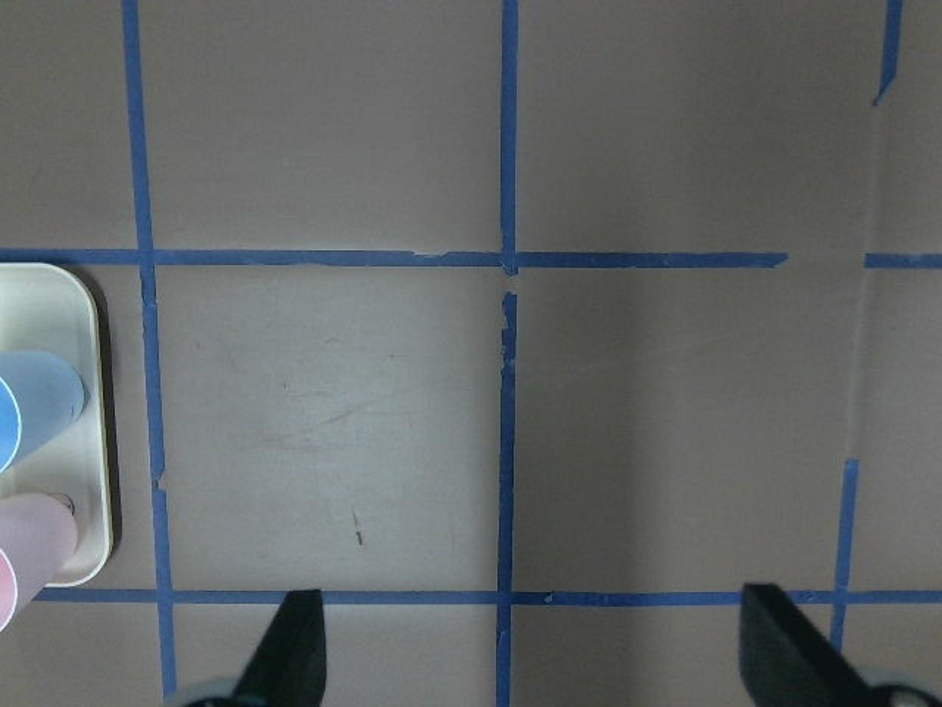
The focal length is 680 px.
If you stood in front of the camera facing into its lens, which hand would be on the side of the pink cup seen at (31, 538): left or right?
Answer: right
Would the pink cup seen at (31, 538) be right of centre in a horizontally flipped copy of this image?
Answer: yes
